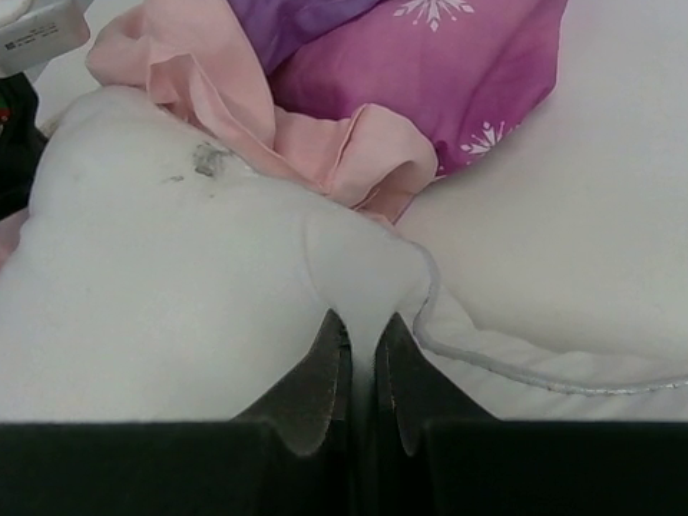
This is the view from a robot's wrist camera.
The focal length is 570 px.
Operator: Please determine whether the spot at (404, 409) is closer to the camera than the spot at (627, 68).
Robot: yep
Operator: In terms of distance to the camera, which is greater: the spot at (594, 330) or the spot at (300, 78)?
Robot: the spot at (300, 78)
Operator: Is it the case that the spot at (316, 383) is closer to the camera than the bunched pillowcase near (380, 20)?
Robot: yep
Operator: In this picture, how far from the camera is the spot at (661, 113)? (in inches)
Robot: 11.1 in
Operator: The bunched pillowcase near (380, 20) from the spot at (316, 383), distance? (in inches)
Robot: 9.6 in
